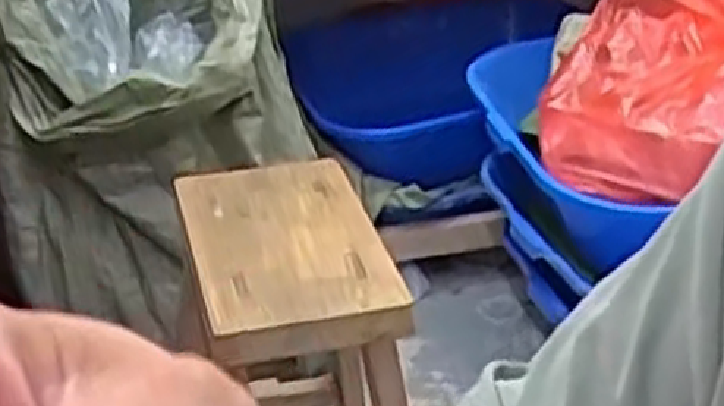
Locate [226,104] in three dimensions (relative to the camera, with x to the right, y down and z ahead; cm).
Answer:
(-16.3, -11.8, 137.1)

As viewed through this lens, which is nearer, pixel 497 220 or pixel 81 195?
pixel 81 195

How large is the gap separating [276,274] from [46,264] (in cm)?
44.0

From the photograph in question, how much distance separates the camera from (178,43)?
142.3 cm

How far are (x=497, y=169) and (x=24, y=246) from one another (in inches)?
24.74

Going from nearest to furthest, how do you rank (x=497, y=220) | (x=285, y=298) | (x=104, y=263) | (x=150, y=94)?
(x=285, y=298), (x=150, y=94), (x=104, y=263), (x=497, y=220)

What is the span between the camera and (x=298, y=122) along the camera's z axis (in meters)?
1.537

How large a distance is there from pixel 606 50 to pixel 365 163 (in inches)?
17.55

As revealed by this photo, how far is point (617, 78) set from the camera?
4.771 feet

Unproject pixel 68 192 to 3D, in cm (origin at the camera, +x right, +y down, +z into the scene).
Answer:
(-36.1, -1.3, 140.0)

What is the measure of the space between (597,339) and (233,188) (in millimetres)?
945

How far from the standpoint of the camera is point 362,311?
108.1cm

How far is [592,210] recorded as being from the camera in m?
1.445

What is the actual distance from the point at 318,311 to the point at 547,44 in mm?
753

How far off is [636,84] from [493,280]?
556mm

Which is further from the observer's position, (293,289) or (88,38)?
(88,38)

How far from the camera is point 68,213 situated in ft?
4.615

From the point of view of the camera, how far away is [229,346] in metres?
1.072

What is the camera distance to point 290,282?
1.095 m

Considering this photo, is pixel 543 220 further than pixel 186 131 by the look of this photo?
Yes

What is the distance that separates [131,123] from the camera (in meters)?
1.348

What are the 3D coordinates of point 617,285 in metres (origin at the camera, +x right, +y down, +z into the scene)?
(0.078, 0.025, 0.349)

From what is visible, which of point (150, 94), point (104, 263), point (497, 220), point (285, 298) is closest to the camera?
point (285, 298)
